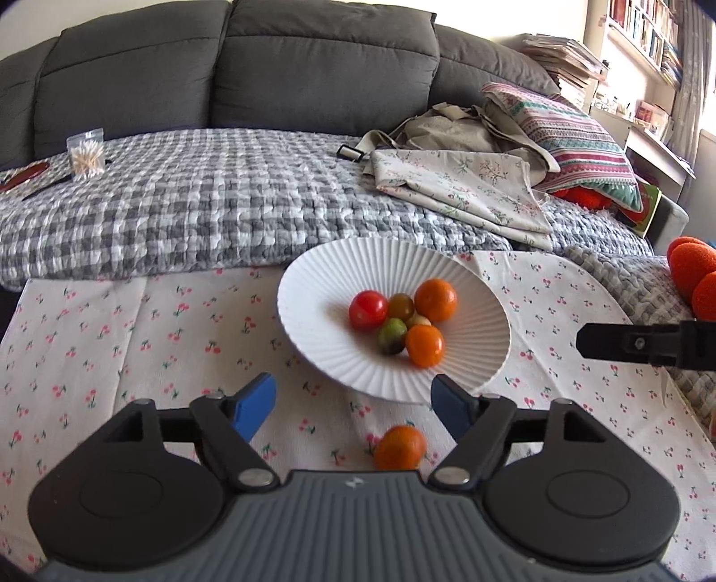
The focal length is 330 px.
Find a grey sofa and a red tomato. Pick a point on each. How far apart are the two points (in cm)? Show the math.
Grey sofa: at (313, 72), depth ≈ 68.1 cm
Red tomato: at (368, 310), depth ≈ 29.6 cm
Gap in the image plane ≈ 58.5 cm
Depth gap = 68.1 - 29.6 = 38.5 cm
Distance = sqrt(gap in the image plane^2 + depth gap^2) = sqrt(58.5^2 + 38.5^2) = 70.0 cm
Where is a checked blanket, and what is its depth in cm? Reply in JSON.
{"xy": [202, 202], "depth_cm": 36.0}
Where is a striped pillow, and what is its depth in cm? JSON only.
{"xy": [577, 134], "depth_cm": 56.3}
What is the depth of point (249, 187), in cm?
39.3
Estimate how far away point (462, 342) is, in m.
0.297
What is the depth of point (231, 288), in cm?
33.6
